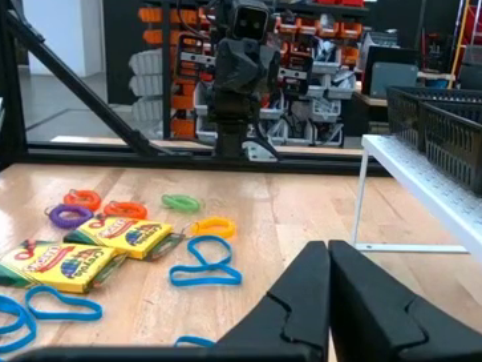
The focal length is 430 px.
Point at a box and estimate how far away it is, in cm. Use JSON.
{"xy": [125, 234], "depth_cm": 48.0}
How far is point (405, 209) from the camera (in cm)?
65.1
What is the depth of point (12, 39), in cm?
64.7
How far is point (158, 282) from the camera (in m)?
0.42
